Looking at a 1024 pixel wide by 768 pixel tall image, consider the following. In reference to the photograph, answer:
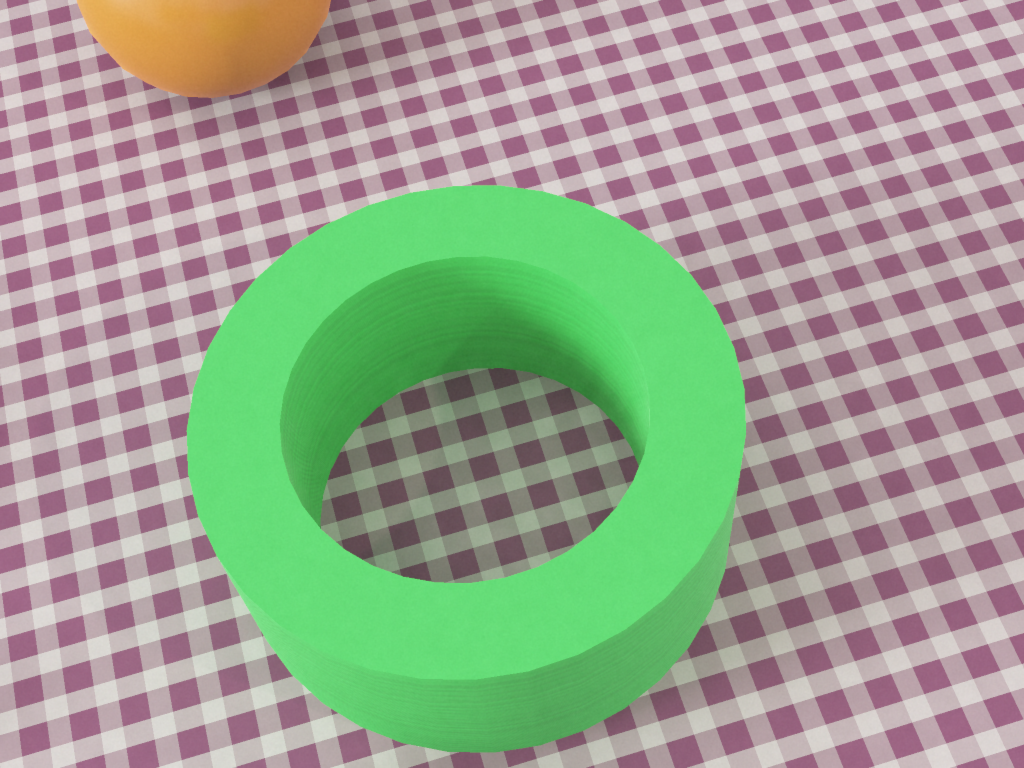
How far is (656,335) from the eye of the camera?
1.028 ft

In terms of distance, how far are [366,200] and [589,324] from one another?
0.303 feet

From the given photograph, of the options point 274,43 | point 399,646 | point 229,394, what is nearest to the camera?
point 399,646

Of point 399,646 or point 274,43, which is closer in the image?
point 399,646

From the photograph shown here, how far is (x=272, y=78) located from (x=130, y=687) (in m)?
0.165

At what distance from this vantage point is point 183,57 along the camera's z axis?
1.241ft

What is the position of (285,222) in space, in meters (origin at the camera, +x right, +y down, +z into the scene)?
(-0.059, -0.042, 0.394)

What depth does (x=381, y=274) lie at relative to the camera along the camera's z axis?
32.5cm

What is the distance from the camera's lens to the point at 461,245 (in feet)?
1.075

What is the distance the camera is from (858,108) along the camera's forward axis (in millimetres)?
400

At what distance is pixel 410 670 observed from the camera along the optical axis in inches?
11.05

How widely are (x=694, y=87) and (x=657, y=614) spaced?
17.3 centimetres

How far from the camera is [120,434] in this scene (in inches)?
14.38

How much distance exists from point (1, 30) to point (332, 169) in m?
0.114

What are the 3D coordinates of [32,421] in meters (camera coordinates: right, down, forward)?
(-0.118, 0.009, 0.369)

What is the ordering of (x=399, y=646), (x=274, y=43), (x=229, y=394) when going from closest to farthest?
(x=399, y=646) → (x=229, y=394) → (x=274, y=43)

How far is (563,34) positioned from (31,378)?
17.1cm

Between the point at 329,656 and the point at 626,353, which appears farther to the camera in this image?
the point at 626,353

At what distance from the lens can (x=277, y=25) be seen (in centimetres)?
38.0

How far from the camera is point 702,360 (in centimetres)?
31.0

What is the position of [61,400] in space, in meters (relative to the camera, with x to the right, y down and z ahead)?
(-0.111, 0.004, 0.371)

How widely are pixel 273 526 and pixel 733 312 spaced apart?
0.134 meters

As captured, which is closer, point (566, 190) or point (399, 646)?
point (399, 646)
